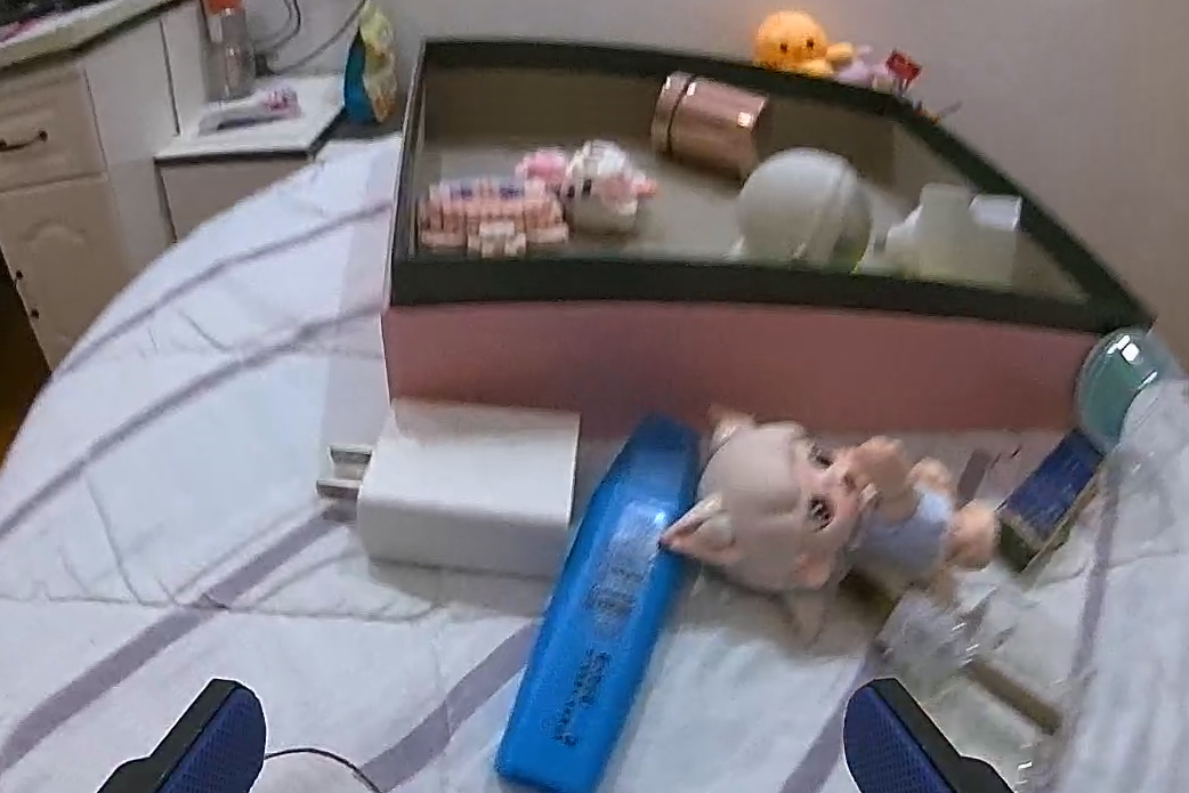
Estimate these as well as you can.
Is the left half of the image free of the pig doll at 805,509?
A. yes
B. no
A
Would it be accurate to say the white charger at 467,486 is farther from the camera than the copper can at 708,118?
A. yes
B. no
B
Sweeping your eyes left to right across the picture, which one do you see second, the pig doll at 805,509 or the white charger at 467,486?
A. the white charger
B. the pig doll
B
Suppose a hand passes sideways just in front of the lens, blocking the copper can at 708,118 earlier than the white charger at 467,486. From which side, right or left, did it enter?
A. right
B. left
A
